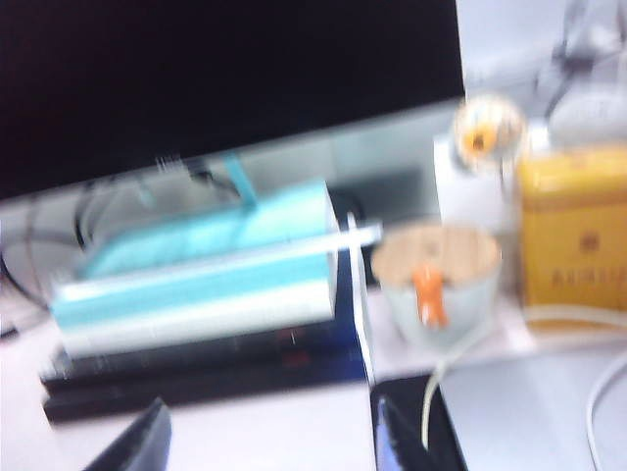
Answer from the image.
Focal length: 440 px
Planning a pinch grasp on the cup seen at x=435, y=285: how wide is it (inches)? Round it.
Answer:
4 in
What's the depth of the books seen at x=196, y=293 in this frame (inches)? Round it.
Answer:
16 in
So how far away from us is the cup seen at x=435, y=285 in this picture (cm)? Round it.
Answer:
33 cm
